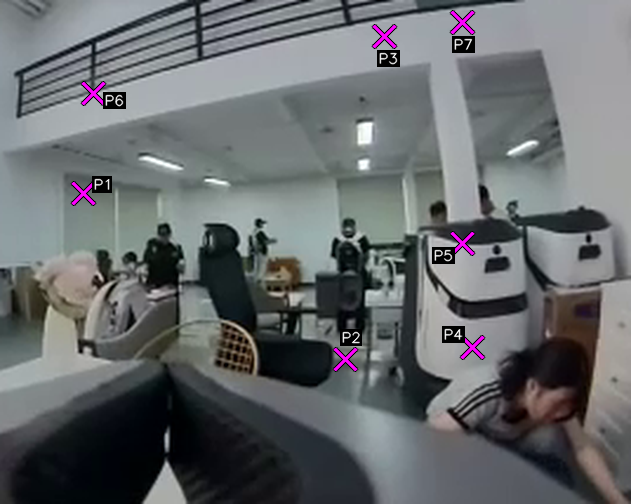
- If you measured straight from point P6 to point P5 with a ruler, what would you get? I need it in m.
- 3.98 m.
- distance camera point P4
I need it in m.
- 2.03 m.
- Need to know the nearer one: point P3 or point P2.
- Point P3.
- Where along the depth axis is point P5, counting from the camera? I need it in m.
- 2.01 m.
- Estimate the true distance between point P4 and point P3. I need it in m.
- 2.45 m.
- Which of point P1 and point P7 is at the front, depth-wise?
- Point P7.
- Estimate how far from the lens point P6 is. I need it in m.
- 3.31 m.
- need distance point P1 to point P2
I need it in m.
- 5.05 m.
